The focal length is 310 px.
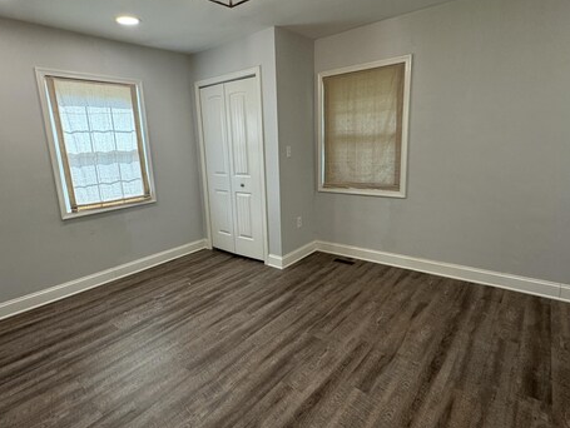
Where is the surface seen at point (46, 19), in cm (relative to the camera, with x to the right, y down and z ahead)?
(-197, -160, 240)

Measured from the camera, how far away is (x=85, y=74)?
9.24 ft

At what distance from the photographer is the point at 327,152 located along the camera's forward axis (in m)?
3.70

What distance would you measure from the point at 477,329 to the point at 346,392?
1182mm

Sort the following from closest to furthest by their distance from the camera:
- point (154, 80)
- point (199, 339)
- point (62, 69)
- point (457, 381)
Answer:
point (457, 381) < point (199, 339) < point (62, 69) < point (154, 80)

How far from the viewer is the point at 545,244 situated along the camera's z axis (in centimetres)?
273

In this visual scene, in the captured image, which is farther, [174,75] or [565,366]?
[174,75]

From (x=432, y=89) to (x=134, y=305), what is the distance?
3.34 metres

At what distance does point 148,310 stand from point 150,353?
0.61 m

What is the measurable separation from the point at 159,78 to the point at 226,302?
2.59 meters

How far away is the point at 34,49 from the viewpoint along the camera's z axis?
8.15 feet

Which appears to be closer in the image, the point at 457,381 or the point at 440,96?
the point at 457,381

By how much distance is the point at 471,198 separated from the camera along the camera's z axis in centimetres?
297

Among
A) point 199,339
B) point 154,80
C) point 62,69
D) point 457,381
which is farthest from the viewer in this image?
point 154,80

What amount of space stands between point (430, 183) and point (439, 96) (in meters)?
0.79

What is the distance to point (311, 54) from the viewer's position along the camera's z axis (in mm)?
3513

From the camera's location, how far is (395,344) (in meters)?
2.18

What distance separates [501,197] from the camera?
2.84 meters

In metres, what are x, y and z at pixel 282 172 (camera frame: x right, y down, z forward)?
(-0.05, -0.45, 3.34)

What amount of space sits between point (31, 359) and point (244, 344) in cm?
146

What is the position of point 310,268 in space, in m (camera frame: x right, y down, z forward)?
(0.25, 0.59, 3.46)

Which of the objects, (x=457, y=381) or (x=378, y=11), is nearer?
(x=457, y=381)

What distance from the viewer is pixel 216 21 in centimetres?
275
